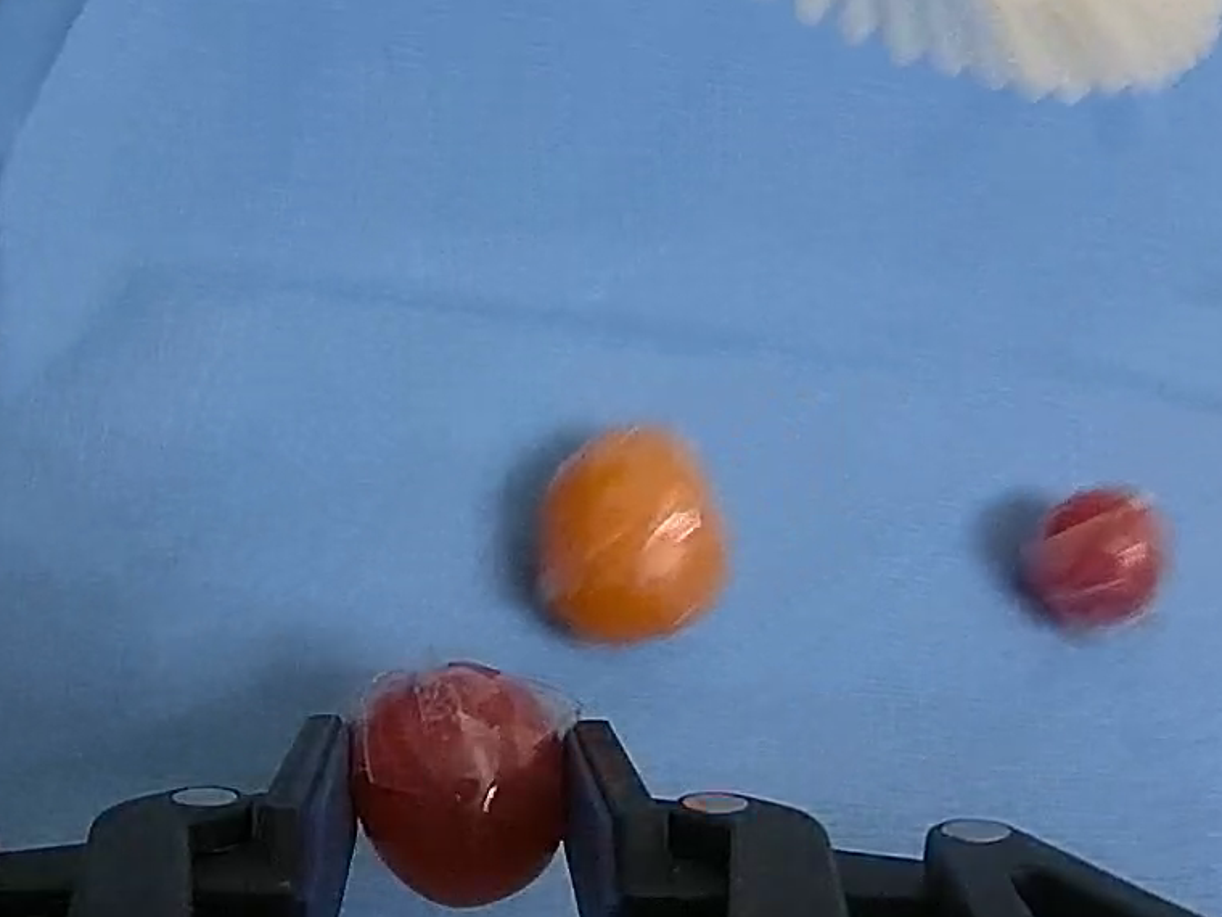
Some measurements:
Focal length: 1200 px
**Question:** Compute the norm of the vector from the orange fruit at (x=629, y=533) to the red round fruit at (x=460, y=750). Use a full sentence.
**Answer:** The orange fruit at (x=629, y=533) and the red round fruit at (x=460, y=750) sit about 8.0 centimeters from each other.

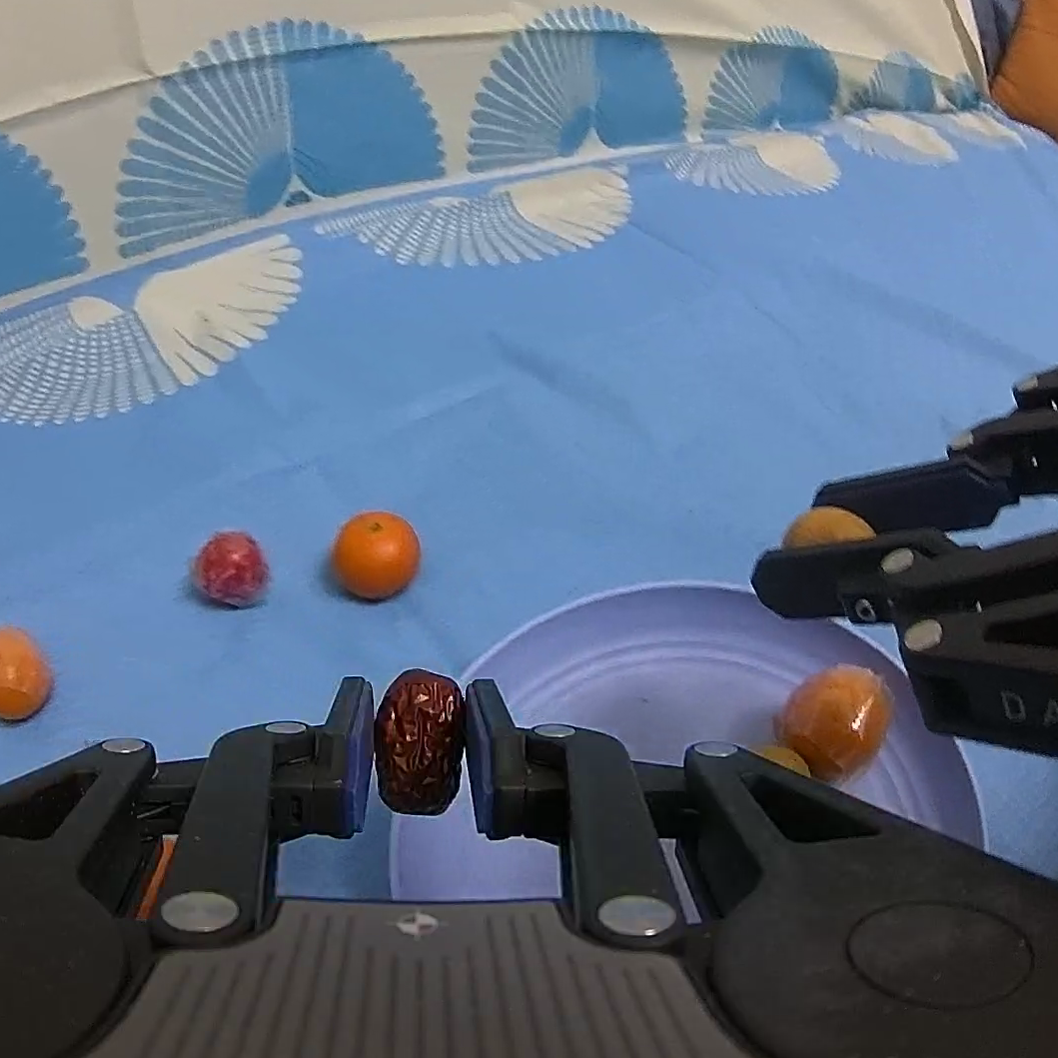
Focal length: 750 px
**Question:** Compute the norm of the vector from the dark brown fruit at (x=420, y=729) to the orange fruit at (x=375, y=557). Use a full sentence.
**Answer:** The dark brown fruit at (x=420, y=729) and the orange fruit at (x=375, y=557) sit about 17.5 centimeters from each other.

